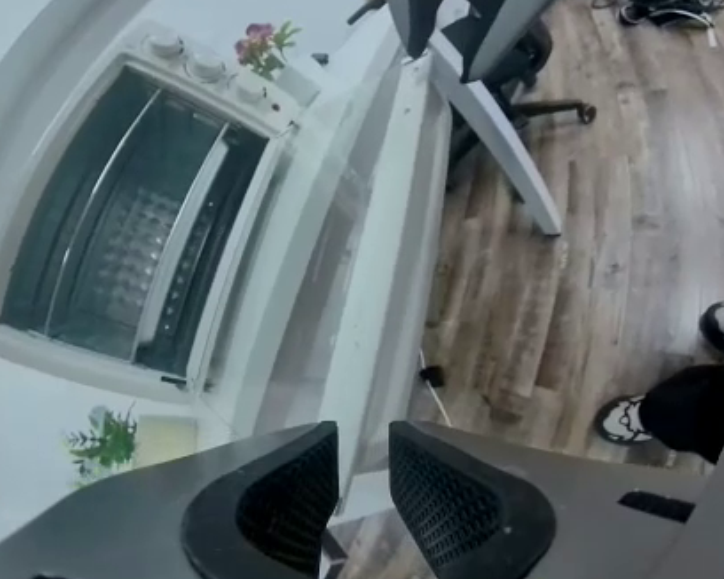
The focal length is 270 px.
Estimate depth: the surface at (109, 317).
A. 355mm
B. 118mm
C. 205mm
A
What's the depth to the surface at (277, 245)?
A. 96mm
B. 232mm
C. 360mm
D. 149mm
B
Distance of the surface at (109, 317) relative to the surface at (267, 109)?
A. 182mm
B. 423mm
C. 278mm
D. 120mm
B
